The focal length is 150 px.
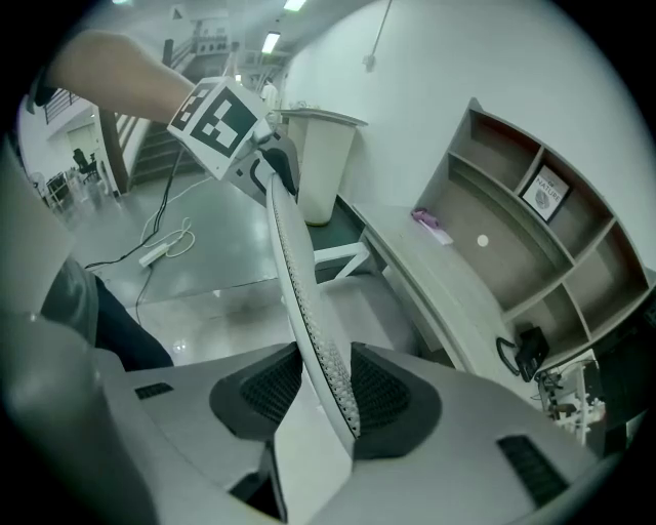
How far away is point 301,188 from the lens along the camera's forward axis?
1038mm

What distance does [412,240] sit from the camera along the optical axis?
0.530 meters

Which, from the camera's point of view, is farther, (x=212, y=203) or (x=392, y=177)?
(x=212, y=203)

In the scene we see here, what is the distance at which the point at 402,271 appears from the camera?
469 mm

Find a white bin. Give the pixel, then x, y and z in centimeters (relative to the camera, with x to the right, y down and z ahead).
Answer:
[322,165], at (-3.5, -62.9, 87.7)

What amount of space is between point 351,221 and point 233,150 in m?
1.243

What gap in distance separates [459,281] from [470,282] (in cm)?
8.1

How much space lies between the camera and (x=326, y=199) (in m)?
1.058

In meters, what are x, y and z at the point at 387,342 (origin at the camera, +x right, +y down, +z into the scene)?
(0.245, 0.320, 0.565)

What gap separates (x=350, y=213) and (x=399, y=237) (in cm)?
87.6

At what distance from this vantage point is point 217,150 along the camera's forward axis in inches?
4.25

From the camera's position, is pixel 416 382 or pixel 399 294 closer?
pixel 416 382

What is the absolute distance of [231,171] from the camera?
151mm

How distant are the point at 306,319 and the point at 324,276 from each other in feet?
2.790

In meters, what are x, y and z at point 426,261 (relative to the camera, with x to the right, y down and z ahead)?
(0.334, -0.009, 0.466)

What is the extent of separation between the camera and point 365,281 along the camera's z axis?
2.374ft

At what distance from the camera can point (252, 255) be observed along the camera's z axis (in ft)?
2.801

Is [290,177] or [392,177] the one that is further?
[392,177]
